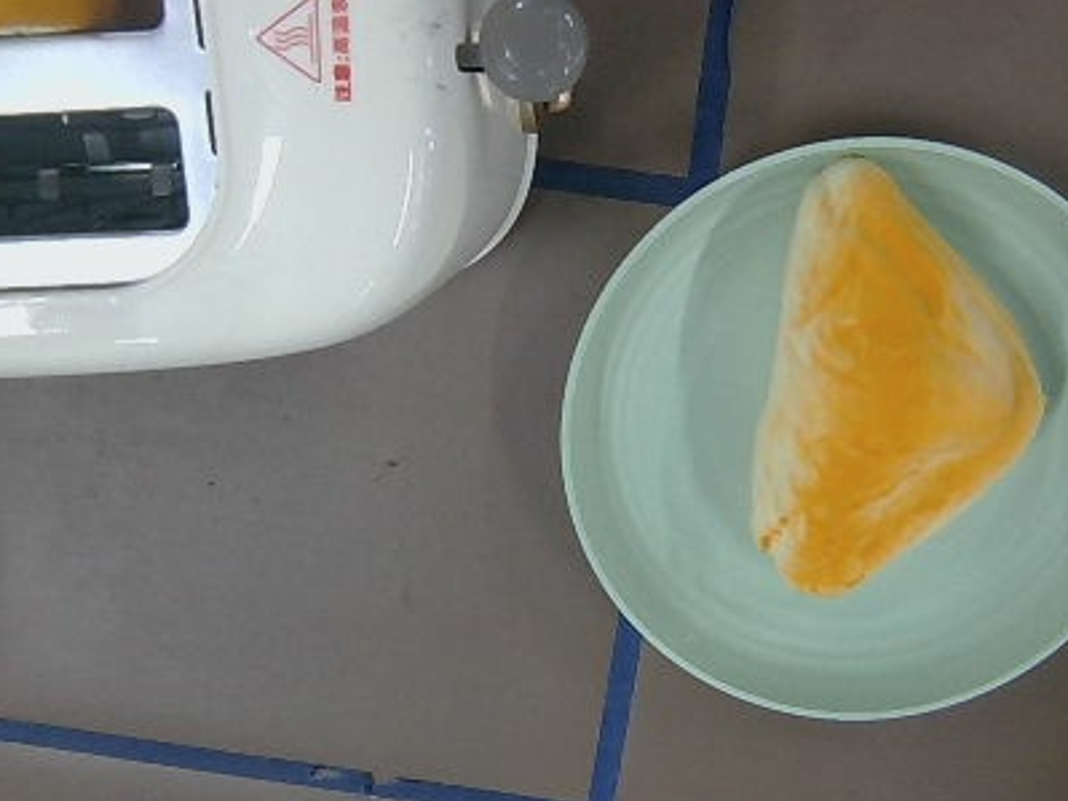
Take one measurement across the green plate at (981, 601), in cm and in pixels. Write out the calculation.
True span ≈ 20.1 cm
Edges: (865, 140), (865, 716)
Span in the image = 716 - 140 = 576 px
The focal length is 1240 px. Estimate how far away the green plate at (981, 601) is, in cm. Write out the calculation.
Distance = focal length × true span / span in the image = 1240 × 20.1 / 576 = 43.3 cm
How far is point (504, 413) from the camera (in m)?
0.434
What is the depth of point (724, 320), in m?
0.420
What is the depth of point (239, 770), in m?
0.473
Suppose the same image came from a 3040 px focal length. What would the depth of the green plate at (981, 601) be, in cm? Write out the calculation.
Distance = focal length × true span / span in the image = 3040 × 20.1 / 576 = 106.1 cm
